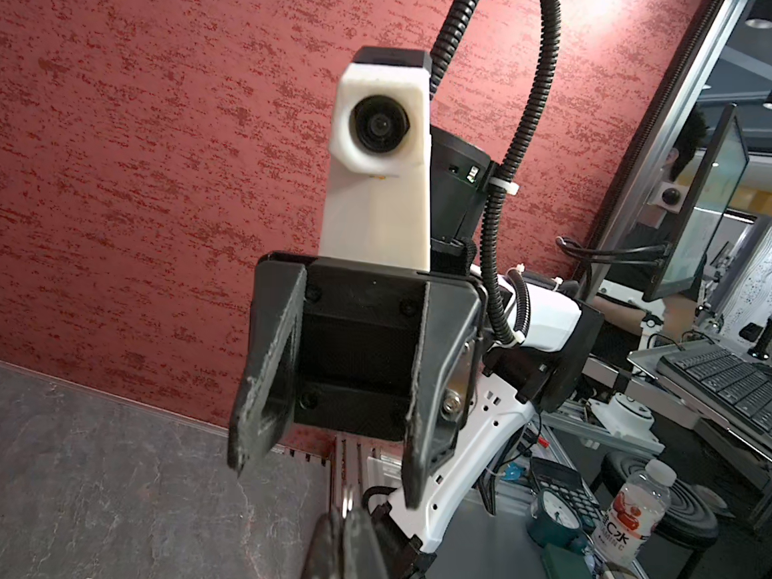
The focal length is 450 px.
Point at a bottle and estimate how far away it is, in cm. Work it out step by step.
Location: (638, 506)
Endpoints: (603, 557), (667, 465)
Size in pixels = sqrt((667 - 603)^2 + (557 - 465)^2) = 112 px
True size: about 17.9 cm
Distance = focal length * true size / size in pixels = 450 * 17.9 / 112 = 71.9 cm
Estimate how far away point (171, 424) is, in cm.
74.4
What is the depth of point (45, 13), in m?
0.638
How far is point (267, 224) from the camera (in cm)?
73.2
